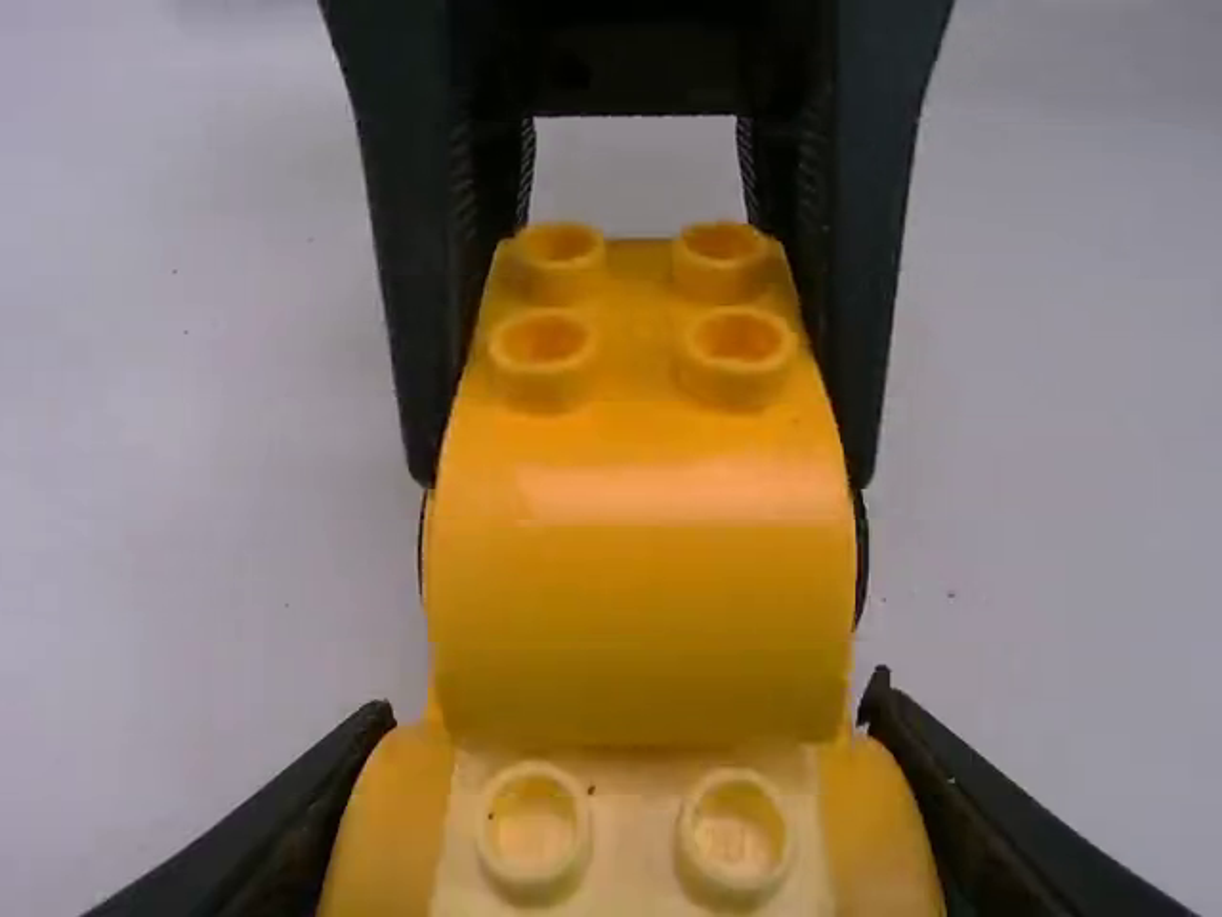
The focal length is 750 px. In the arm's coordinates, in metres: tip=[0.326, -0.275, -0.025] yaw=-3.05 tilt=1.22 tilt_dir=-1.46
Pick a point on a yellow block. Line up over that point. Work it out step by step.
Yellow block: pixel (638, 558)
Spot straight below the gripper: (631, 736)
Gap right in the image ~ 0.004 m
Gap up in the image ~ -0.003 m
Image right, in the arm's axes = (cos(yaw), sin(yaw)) = (cos(-3.05), sin(-3.05)) = (-0.996, -0.091)
Image up, in the arm's axes = (-sin(yaw), cos(yaw)) = (0.091, -0.996)
Move = gap right * image right + gap up * image up = 0.004 * (-0.996, -0.091) + (-0.003) * (0.091, -0.996) = (-0.004, 0.003) m
Target = tip + move = (0.326, -0.275) + (-0.004, 0.003) = (0.322, -0.272) m
Distance to move = sqrt((-0.004)**2 + 0.003**2) = 0.005 m
Lined up already (within 0.02 m)? 0.005 < 0.02, so yes
